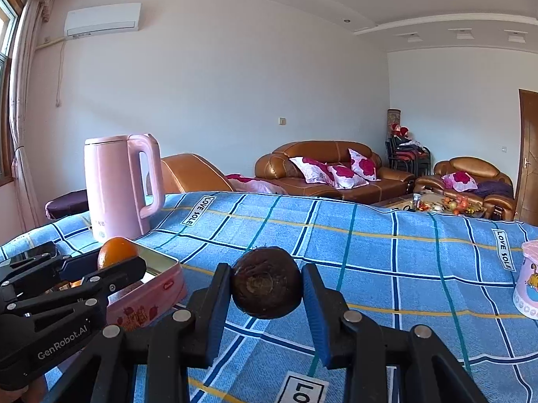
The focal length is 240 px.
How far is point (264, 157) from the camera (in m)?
2.679
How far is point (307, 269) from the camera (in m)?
0.110
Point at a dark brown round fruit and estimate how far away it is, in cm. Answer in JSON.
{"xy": [267, 282], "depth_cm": 10.9}
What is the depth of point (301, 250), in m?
0.370
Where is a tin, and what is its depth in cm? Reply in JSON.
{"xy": [156, 286], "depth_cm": 23.7}
